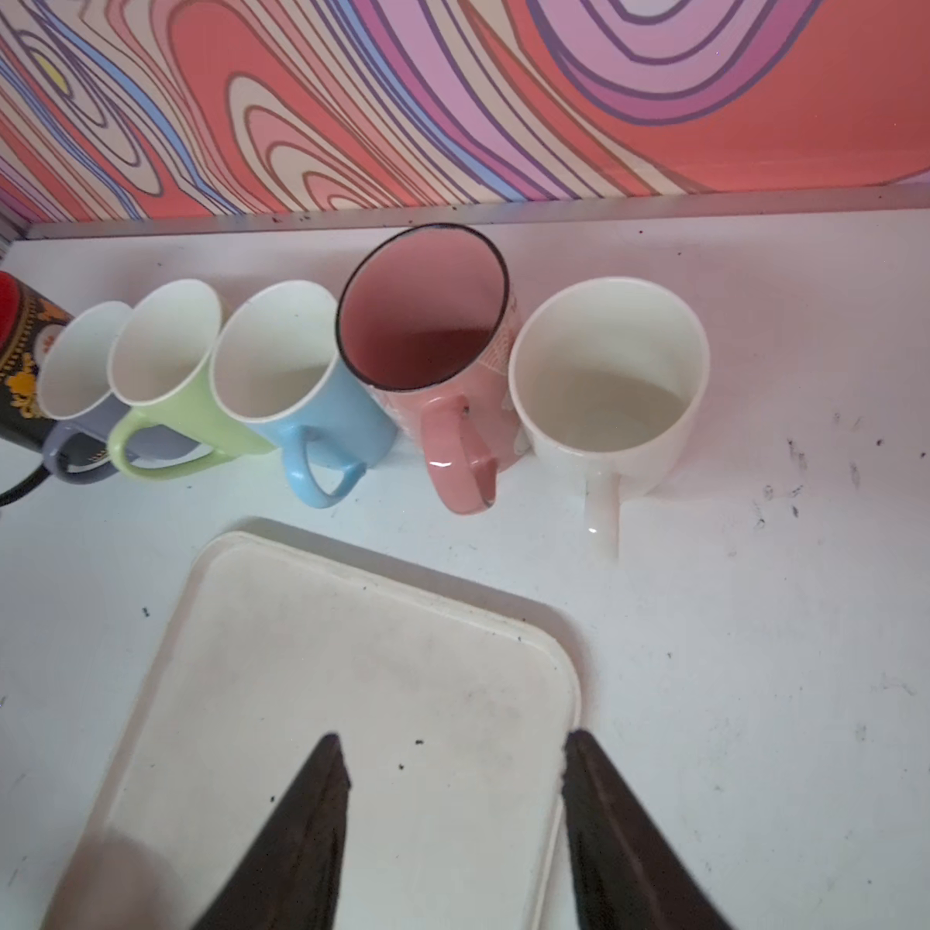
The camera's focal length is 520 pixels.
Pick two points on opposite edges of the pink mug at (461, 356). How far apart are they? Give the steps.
True size ≈ 7.1 cm
Opposite edges: (386, 410), (518, 317)
Size in pixels = √((518 − 386)² + (410 − 317)²) = 161 px
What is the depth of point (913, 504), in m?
0.255
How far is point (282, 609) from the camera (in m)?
0.339
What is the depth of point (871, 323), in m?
0.291
